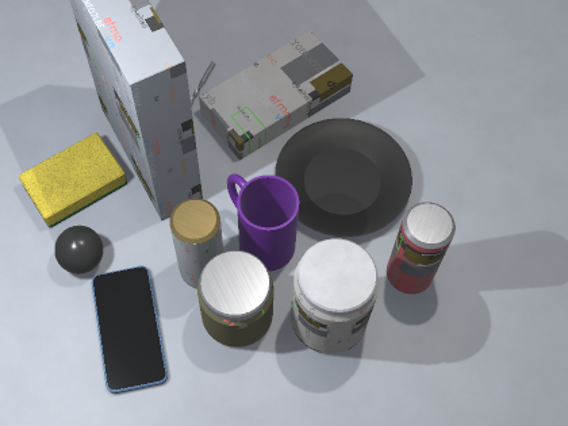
Query: Going by depth from the camera, is the box seen at [134, 72] the nearer one relative to the ball seen at [79, 249]? Return a boolean.
Result: True
Query: How far off is the can seen at [195, 237] from whoever took this picture? Report lengths in cm.
Result: 86.3 cm.
Query: From where this photo was taken, how far away is the spot at pixel [277, 261]? Report lengths in cm.
Result: 97.3 cm.
Query: Which one's further back, the spot at pixel [265, 288] or the spot at pixel [357, 217]?
Result: The spot at pixel [357, 217].
Query: Looking at this photo, what's the depth of the spot at pixel [149, 165]? Report lengths in cm.
Result: 89.7 cm.
Query: How far off is the spot at pixel [291, 314] from whoever took this picture? Report lengths in cm.
Result: 94.4 cm.
Query: Quick one: depth of the spot at pixel [35, 260]? Report lengths in cm.
Result: 99.1 cm.
Query: Determine the distance from the ball seen at [79, 249] to the box seen at [134, 72]. Report lengths in cm.
Result: 25.9 cm.
